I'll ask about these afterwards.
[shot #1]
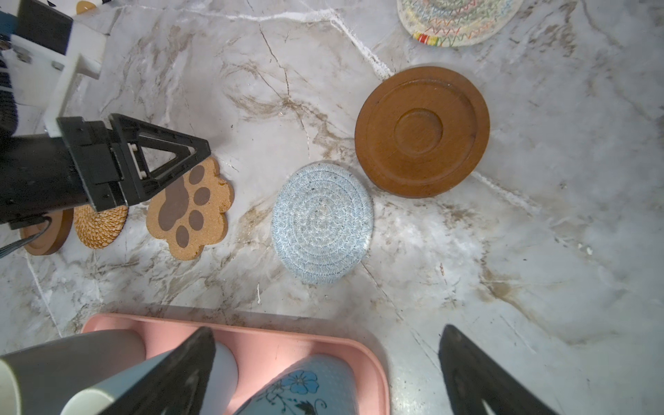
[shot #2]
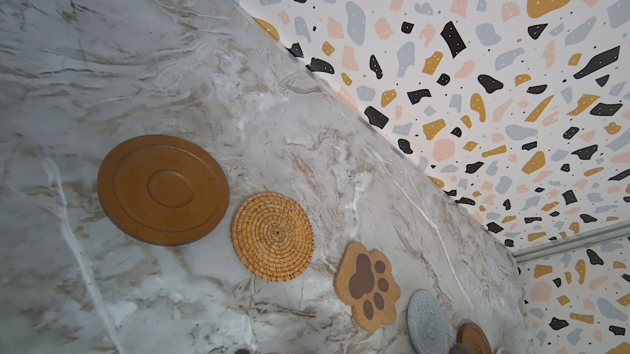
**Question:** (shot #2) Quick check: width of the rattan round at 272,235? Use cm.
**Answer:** 10.4

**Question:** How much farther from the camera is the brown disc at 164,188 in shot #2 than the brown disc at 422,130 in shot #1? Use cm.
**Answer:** 5.8

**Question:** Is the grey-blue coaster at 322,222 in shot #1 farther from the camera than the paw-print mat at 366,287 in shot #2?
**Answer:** no

